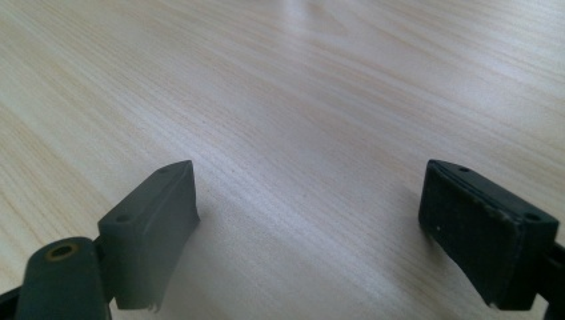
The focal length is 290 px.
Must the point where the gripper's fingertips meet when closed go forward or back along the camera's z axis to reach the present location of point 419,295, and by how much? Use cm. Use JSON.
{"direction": "back", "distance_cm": 1.9}

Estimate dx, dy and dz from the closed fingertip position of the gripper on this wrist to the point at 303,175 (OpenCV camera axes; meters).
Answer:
(-0.001, 0.000, 0.002)

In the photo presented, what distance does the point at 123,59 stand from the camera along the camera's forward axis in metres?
0.15

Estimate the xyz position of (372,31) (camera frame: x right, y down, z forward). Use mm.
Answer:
(48, -68, 153)

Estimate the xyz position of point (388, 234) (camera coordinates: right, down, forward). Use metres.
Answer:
(0.038, 0.027, 0.103)

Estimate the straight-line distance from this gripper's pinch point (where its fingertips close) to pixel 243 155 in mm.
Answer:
27

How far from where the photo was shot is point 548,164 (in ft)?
0.38

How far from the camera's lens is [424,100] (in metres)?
0.13

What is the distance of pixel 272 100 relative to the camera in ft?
0.43

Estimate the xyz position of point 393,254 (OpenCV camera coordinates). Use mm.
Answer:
(39, 33, 100)

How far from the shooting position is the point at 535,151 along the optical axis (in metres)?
0.12

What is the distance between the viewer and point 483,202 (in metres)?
0.07

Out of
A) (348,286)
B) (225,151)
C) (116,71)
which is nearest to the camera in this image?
(348,286)

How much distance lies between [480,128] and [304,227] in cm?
8.7

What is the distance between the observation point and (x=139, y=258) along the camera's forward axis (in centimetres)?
6.2

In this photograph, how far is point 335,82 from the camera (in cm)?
13.7

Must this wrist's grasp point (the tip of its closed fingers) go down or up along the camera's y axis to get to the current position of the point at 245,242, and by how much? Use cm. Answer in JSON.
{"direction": "down", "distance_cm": 2.3}

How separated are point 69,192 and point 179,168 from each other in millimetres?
61

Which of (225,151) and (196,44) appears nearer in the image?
(225,151)

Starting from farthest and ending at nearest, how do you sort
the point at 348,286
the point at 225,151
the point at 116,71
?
the point at 116,71 > the point at 225,151 > the point at 348,286

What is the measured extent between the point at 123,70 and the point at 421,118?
0.471 feet

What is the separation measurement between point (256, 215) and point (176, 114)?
60 millimetres

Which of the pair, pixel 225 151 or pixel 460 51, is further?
pixel 460 51

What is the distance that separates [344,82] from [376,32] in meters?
0.04

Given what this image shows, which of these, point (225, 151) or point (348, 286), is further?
point (225, 151)

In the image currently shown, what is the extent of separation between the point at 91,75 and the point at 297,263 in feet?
0.44

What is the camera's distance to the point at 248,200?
0.11m
